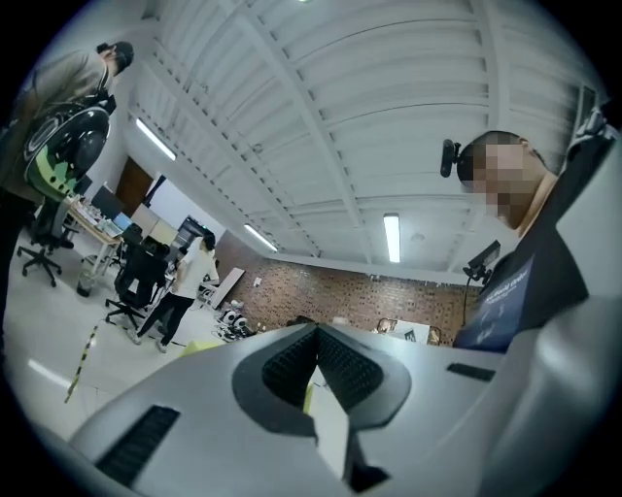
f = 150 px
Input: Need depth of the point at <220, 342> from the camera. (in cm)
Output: ~233.0 cm
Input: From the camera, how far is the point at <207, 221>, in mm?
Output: ~6640 mm
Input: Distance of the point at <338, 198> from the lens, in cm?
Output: ~228.6 cm
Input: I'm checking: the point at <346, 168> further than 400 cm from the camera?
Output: no
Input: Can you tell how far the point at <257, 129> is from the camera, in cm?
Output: ~159.4 cm
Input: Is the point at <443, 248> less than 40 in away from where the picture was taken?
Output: no
